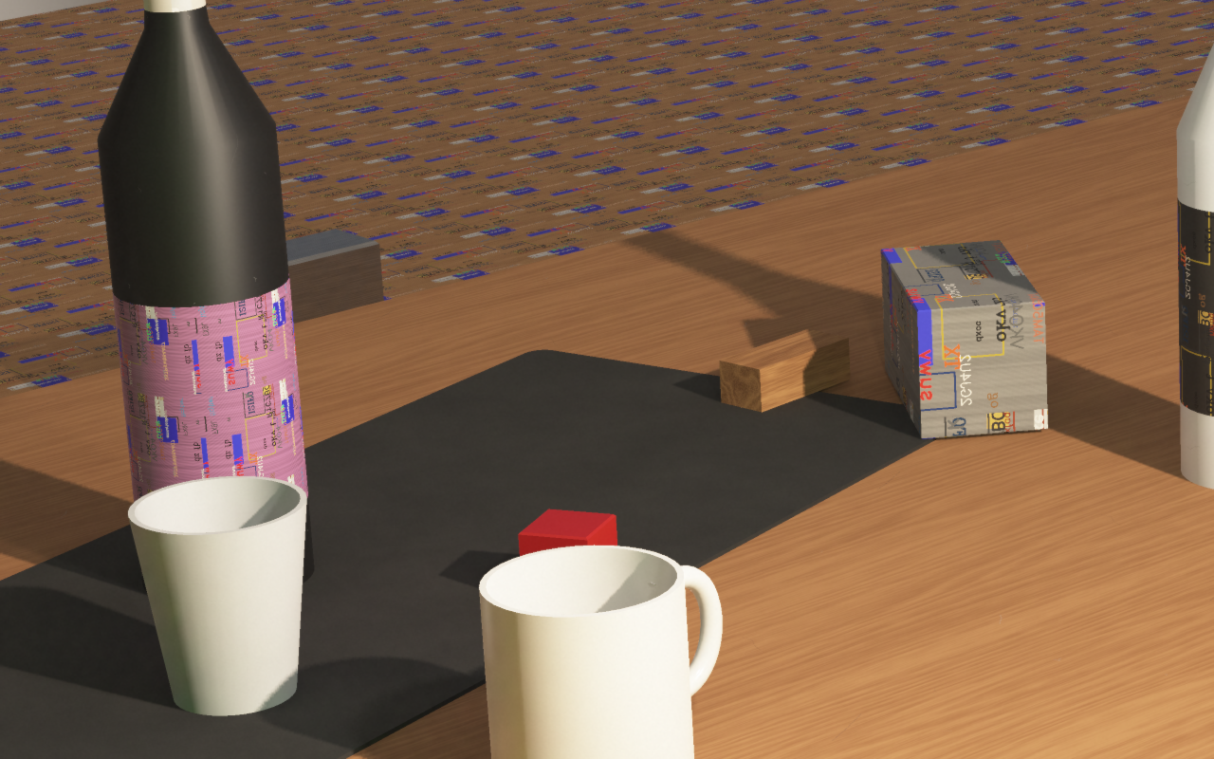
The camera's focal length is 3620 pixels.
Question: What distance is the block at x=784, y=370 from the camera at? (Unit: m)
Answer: 2.07

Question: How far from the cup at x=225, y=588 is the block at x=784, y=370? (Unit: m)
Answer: 0.52

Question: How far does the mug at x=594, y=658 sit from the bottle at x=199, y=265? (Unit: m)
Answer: 0.35

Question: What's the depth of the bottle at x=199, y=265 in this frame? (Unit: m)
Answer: 1.76

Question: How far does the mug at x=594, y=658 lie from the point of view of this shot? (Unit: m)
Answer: 1.52

